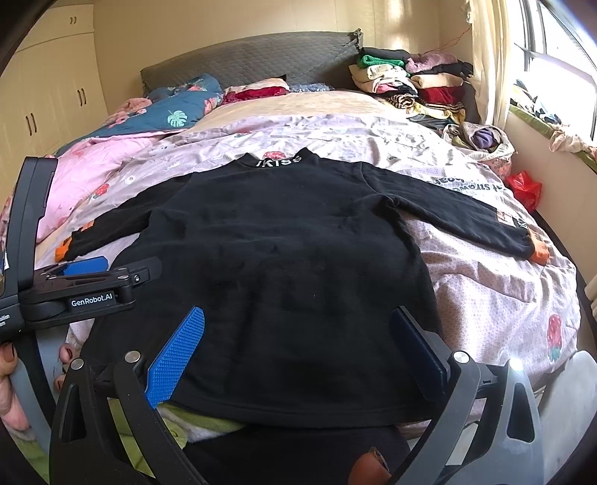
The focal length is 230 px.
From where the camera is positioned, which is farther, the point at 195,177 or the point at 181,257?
the point at 195,177

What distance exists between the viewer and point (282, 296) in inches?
8.92

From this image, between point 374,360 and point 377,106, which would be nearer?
point 374,360

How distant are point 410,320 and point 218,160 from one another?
54.4 centimetres

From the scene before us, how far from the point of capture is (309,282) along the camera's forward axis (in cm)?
23.4

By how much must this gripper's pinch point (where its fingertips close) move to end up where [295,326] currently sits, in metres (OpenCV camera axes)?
(-0.002, 0.041, 0.079)

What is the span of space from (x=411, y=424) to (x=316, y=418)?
93mm

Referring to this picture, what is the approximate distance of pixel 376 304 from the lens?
0.213m

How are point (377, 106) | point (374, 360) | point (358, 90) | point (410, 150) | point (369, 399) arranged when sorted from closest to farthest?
1. point (369, 399)
2. point (374, 360)
3. point (410, 150)
4. point (377, 106)
5. point (358, 90)

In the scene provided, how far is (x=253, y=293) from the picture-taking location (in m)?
0.229

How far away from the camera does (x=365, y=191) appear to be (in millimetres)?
348

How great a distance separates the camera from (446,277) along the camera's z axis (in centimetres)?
22.2

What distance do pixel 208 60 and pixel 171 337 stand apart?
2348mm

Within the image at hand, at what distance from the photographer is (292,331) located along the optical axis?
20.6 centimetres

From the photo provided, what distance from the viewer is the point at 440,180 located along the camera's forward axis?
38.3 centimetres

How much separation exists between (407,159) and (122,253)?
1.928 ft

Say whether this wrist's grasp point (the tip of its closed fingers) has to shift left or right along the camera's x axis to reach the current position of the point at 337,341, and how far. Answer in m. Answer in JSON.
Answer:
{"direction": "right", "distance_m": 0.036}

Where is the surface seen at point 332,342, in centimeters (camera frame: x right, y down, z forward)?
(3.3, 9.0, 19.6)

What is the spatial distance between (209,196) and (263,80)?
177.2cm

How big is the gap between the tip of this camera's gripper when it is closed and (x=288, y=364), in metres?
0.092

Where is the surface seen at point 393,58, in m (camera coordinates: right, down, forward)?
(0.726, -1.401, 1.182)

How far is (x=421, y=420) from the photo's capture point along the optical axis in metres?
0.139

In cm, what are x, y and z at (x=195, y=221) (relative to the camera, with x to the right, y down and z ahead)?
(-15.8, -3.7, 33.3)

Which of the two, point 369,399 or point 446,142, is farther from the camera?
point 446,142

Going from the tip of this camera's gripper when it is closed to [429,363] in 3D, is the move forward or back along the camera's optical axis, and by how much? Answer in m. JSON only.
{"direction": "back", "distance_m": 0.063}

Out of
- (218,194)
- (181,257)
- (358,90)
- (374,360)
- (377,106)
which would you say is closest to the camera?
(374,360)

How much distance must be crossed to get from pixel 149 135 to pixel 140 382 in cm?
113.2
